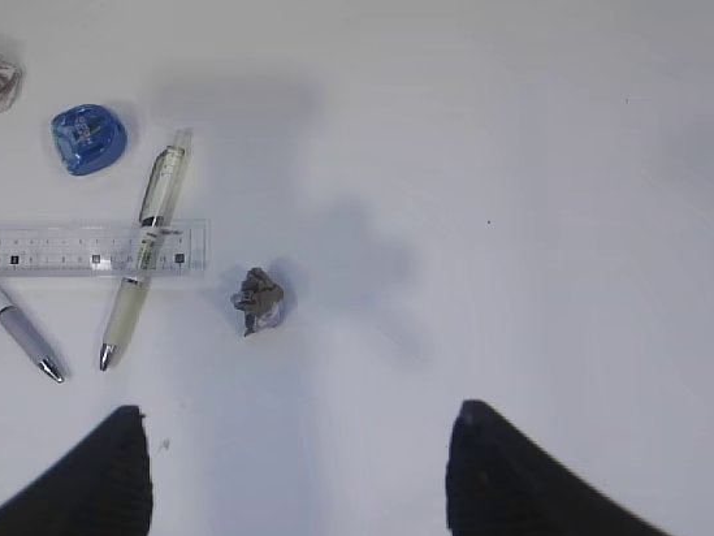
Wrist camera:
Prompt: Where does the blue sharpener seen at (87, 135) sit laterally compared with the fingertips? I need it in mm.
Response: Looks like 117mm left.

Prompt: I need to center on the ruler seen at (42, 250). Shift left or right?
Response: Should be left.

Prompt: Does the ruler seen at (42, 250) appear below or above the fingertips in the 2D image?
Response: In the 2D image, the ruler seen at (42, 250) is above the fingertips.

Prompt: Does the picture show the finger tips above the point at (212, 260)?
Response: No.

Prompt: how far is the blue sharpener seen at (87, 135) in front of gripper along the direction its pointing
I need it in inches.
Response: 11.3in in the pointing direction.

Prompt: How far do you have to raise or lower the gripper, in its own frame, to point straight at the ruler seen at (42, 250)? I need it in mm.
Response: Move 66mm down.

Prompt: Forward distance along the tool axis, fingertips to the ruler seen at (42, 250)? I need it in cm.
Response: Estimated 26.4cm.

